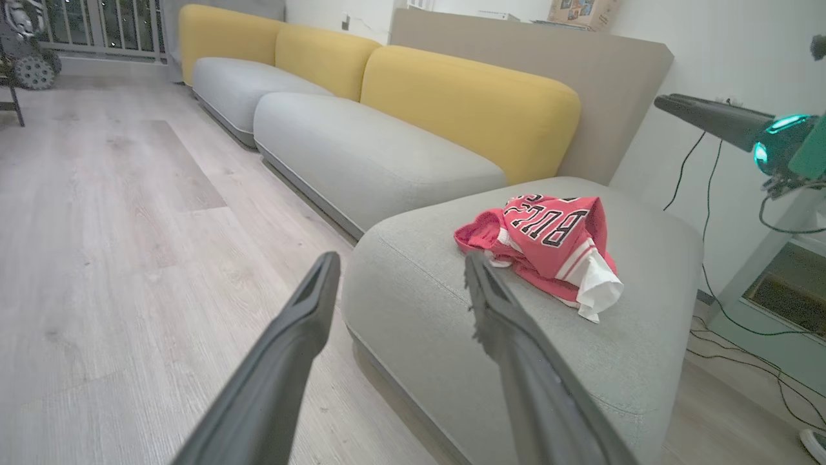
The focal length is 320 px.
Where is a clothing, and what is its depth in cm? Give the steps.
Location: (540, 236)
Endpoints: (528, 281), (572, 198)
Apparent size = √((572 − 528)² + (281 − 198)²) = 94 px
Physical size ≈ 14.0 cm
Depth = focal length × physical size ÷ apparent size = 320 × 14.0 ÷ 94 = 47.7 cm
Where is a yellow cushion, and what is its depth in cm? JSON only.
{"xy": [503, 110], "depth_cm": 122.5}
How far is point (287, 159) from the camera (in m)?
1.318
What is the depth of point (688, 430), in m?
0.740
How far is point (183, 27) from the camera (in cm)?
215.5
